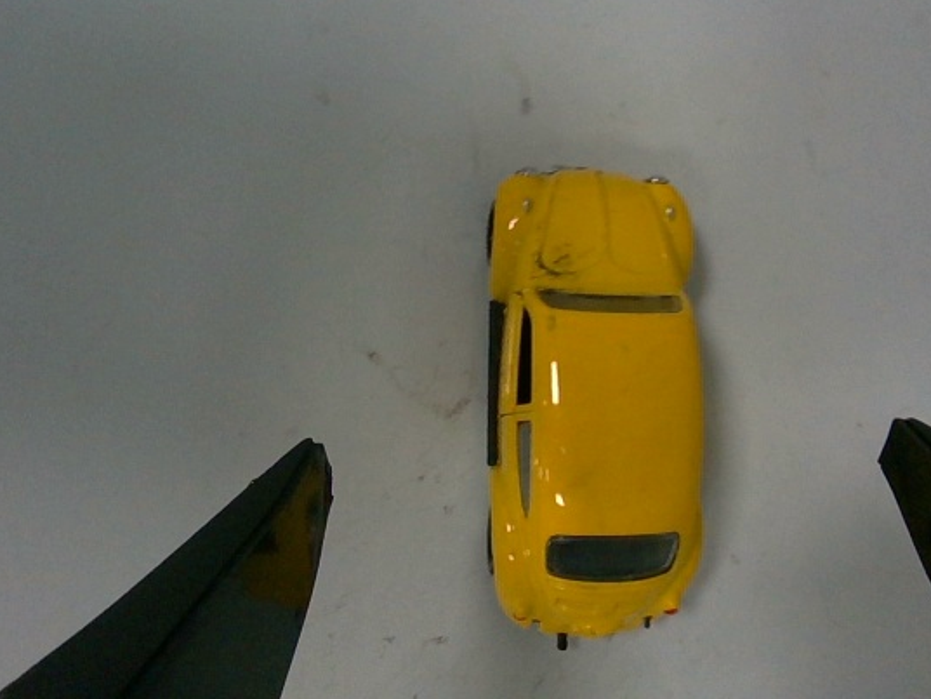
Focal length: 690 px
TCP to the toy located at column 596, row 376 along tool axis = 3.3 centimeters
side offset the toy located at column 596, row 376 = right 0.7 centimeters
